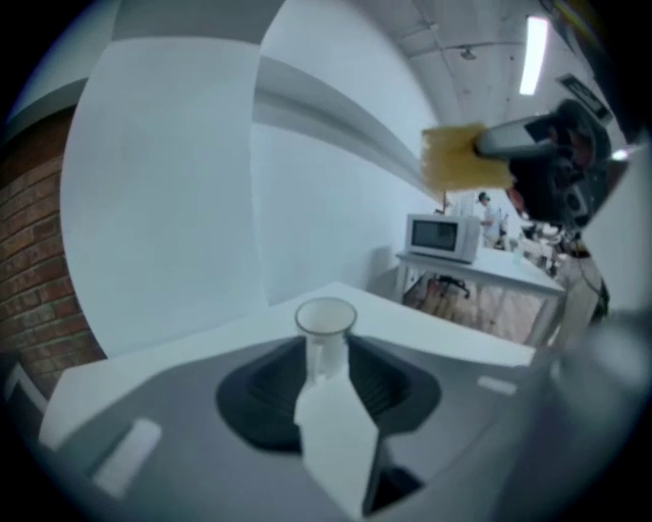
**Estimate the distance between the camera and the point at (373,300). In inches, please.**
Roughly 16.1 in from the viewpoint.

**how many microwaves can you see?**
just one

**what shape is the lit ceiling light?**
It's a long, narrow rectangle.

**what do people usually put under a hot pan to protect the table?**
a trivet

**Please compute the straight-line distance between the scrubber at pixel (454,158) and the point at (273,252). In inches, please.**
roughly 21.2 in

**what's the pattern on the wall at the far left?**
It has rows of reddish-brown bricks with visible mortar lines.

